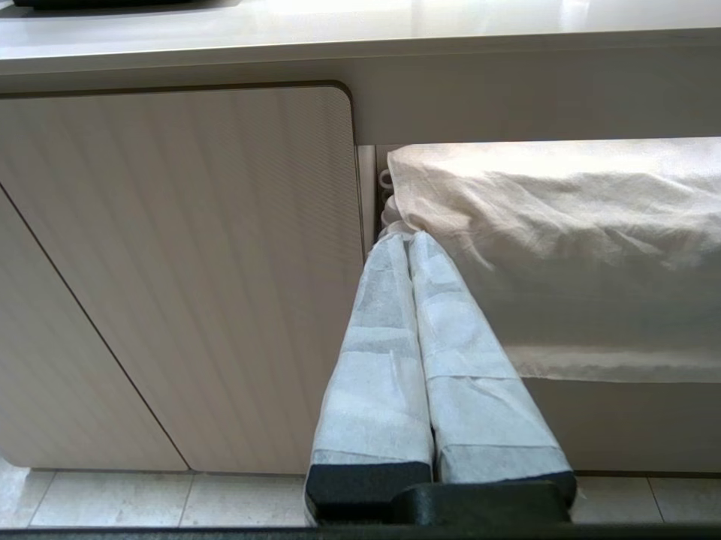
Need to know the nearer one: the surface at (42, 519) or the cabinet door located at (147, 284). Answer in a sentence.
Weighing the surface at (42, 519) against the cabinet door located at (147, 284) for camera distance, the nearer is the cabinet door located at (147, 284).
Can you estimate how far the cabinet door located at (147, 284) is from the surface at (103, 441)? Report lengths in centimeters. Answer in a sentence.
The estimated distance from the cabinet door located at (147, 284) to the surface at (103, 441) is 53.1 cm.
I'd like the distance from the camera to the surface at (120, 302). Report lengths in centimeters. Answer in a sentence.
The camera sees the surface at (120, 302) at a depth of 69.0 cm.
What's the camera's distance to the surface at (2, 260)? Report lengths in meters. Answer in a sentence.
Measured from the camera, the surface at (2, 260) is 0.647 m away.
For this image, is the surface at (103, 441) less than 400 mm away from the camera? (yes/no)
no
